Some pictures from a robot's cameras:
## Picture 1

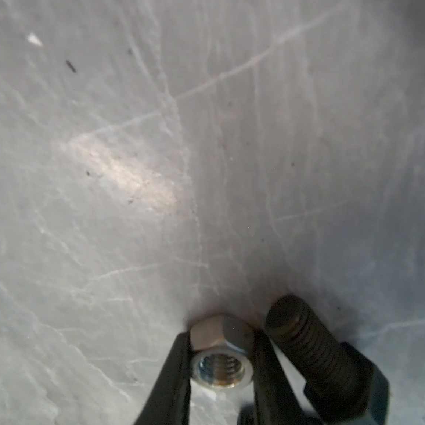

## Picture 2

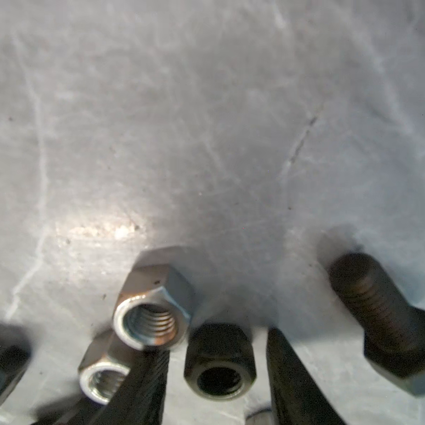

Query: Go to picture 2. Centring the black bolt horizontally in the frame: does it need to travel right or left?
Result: left
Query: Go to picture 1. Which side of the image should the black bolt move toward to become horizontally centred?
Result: left
